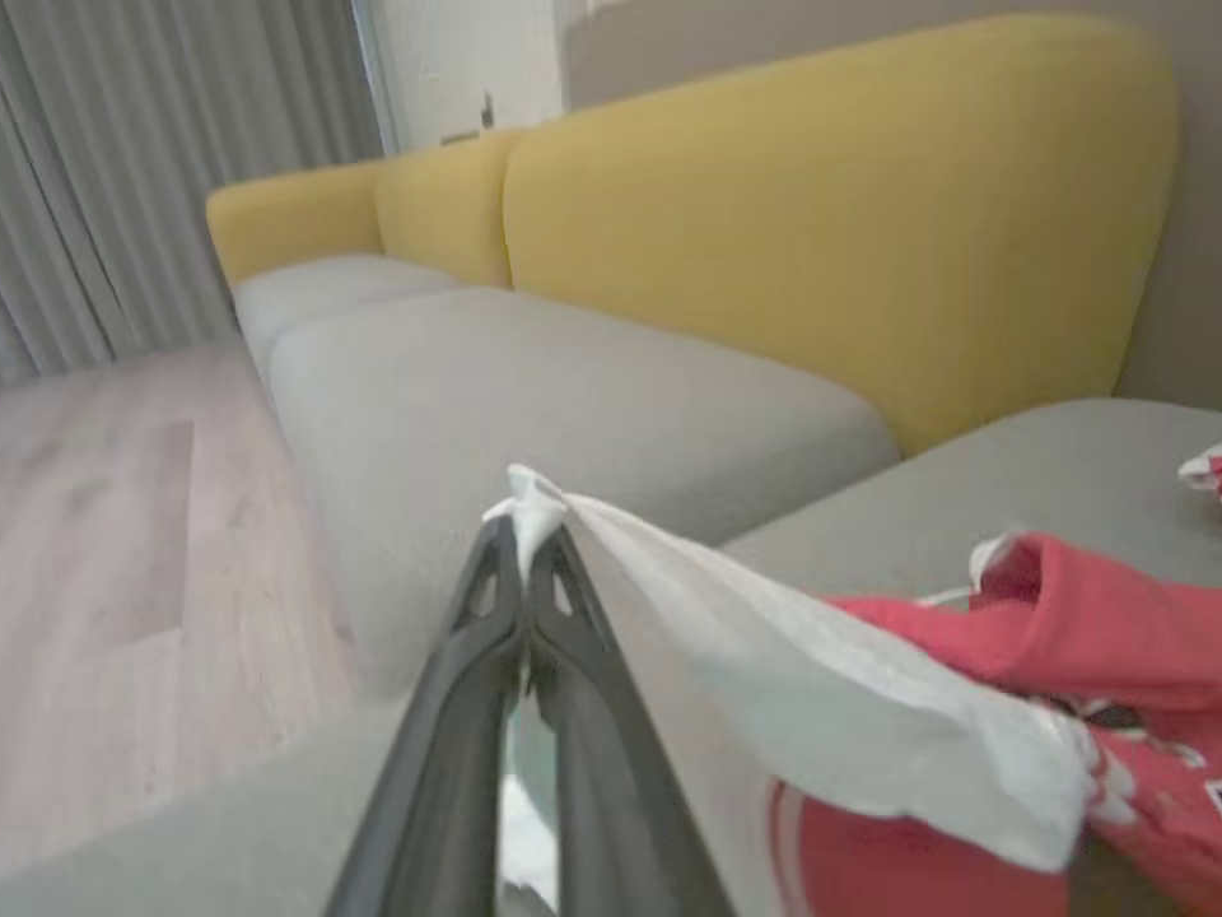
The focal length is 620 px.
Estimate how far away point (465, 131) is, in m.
2.223
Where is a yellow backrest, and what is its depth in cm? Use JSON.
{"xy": [868, 208], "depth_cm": 64.8}
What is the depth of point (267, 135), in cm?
292.6
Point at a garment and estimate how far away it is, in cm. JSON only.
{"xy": [1190, 666], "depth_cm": 19.8}
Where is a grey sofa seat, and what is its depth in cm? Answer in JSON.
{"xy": [438, 386], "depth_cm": 77.5}
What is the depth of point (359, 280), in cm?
173.2
